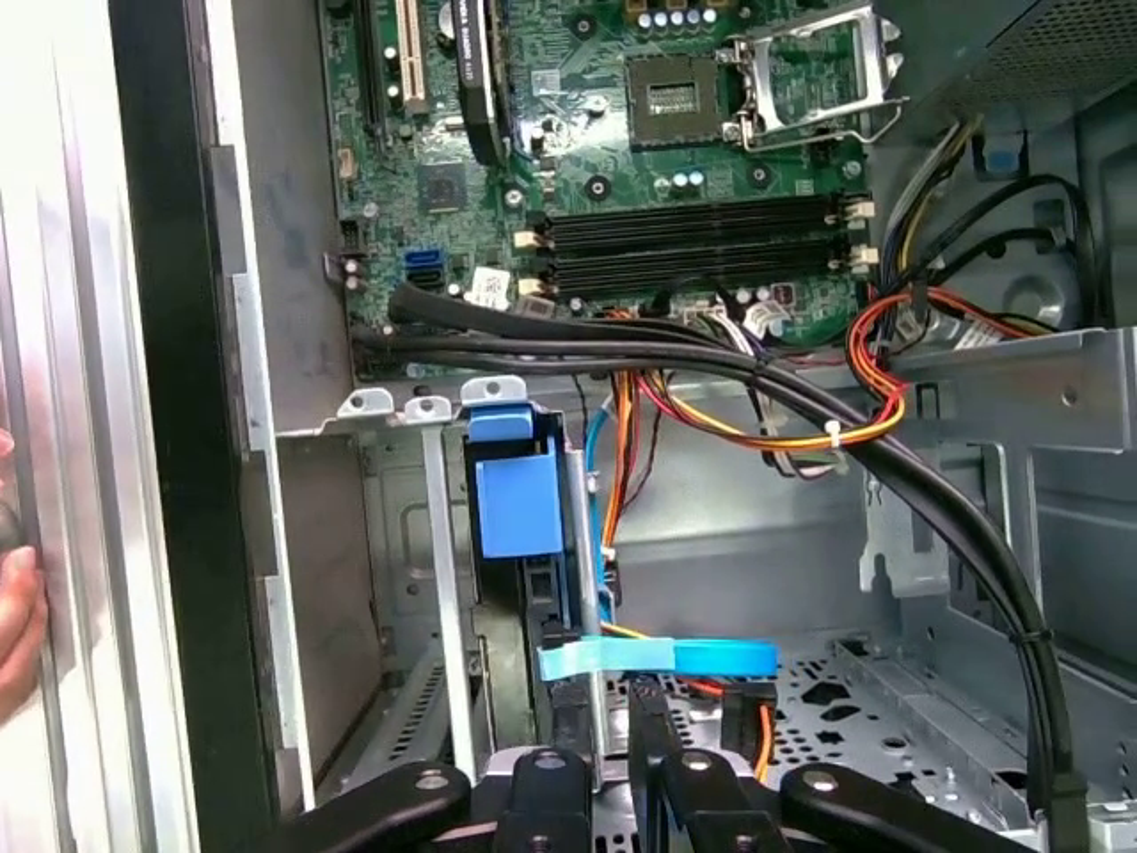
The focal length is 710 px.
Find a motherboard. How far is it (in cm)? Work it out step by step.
Pixel: (542, 159)
Edges: (334, 172), (864, 172)
Apparent size = 864 - 334 = 530 px
True size: about 24.4 cm
Depth = focal length * true size / apparent size = 710 * 24.4 / 530 = 32.7 cm
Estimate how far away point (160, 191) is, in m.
0.167
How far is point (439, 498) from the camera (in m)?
0.190
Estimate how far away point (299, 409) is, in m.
0.253
